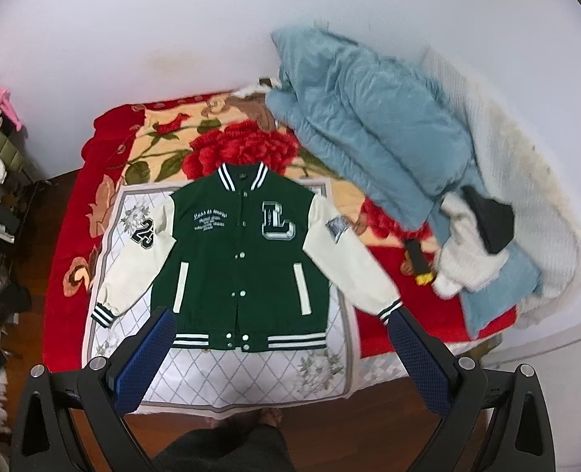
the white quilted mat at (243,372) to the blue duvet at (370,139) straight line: 82 centimeters
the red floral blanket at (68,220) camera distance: 71 centimeters
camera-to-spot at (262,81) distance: 109 centimeters
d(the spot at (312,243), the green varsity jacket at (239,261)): 22 centimeters
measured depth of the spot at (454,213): 74 centimeters
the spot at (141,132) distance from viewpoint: 97 centimeters
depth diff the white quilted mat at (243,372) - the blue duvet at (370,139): -24 centimeters
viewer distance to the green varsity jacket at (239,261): 70 centimeters
